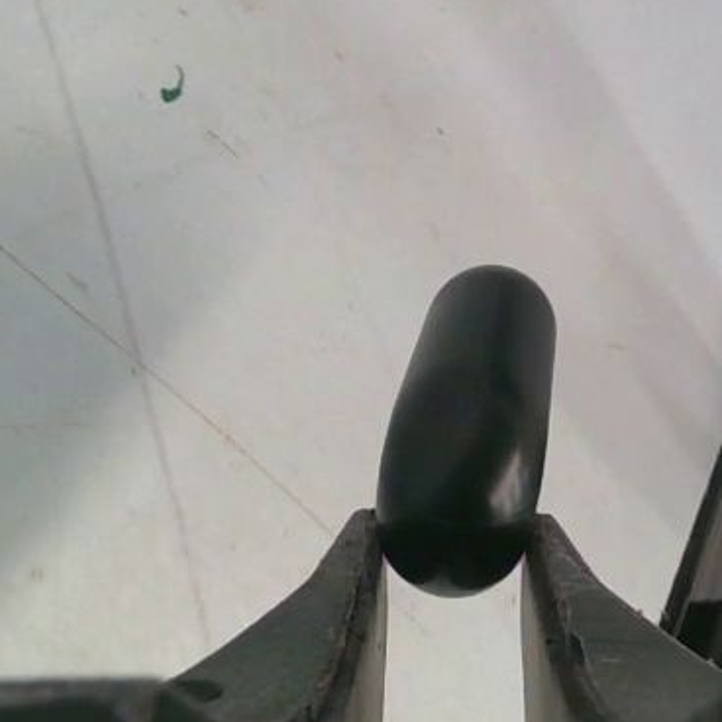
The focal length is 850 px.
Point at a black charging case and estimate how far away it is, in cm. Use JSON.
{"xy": [471, 399], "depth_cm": 13.0}
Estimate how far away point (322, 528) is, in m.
0.23
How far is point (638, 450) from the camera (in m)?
0.34
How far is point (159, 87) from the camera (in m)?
0.23
